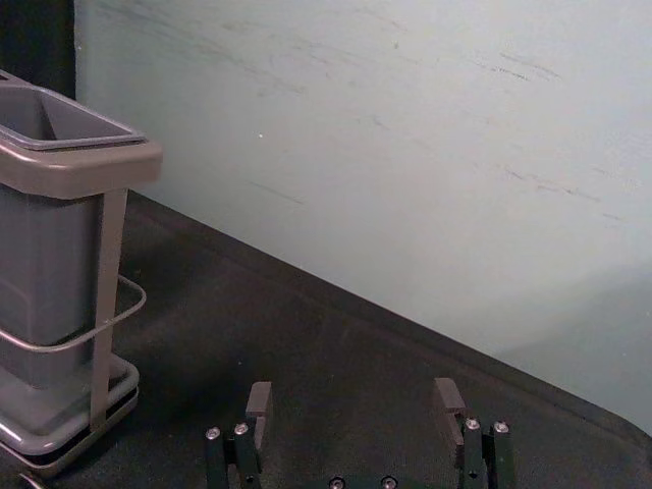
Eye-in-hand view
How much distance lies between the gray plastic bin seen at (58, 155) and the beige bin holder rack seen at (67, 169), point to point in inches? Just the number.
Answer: 0.3
